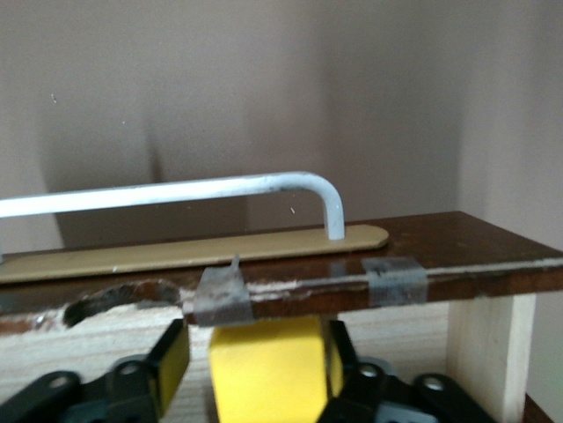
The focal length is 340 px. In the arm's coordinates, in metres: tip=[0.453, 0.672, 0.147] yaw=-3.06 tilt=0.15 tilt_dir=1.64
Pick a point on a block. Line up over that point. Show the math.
Block: pixel (266, 365)
Where the gripper would land: (261, 336)
Offset right in the picture ≈ 0.003 m
Offset up in the picture ≈ -0.001 m
Picture right, in the arm's axes = (cos(yaw), sin(yaw)) = (cos(-3.06), sin(-3.06)) = (-0.997, -0.082)
Picture up, in the arm's axes = (-sin(yaw), cos(yaw)) = (0.082, -0.997)
Move = offset right × picture right + offset up × picture up = 0.003 × (-0.997, -0.082) + (-0.001) × (0.082, -0.997) = (-0.003, 0.001) m
New position = tip + move = (0.453, 0.672) + (-0.003, 0.001) = (0.450, 0.673) m
Distance to move = √((-0.003)² + 0.001²) = 0.003 m
Lined up already (within 0.02 m)? 0.003 < 0.02, so yes
